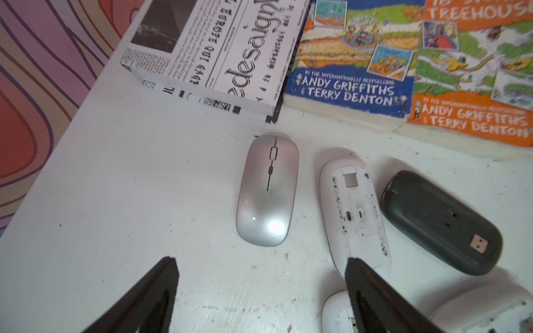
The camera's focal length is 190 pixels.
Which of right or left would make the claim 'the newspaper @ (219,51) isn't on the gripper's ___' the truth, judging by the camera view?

right

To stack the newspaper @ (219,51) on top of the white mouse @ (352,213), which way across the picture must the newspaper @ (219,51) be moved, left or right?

right

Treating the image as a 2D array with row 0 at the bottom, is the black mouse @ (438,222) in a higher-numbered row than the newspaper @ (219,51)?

no

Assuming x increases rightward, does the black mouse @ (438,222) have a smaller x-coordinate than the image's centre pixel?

no

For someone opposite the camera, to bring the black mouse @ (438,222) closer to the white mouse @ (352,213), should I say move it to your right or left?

right

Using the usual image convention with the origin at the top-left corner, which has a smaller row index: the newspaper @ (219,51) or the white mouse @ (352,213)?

the newspaper

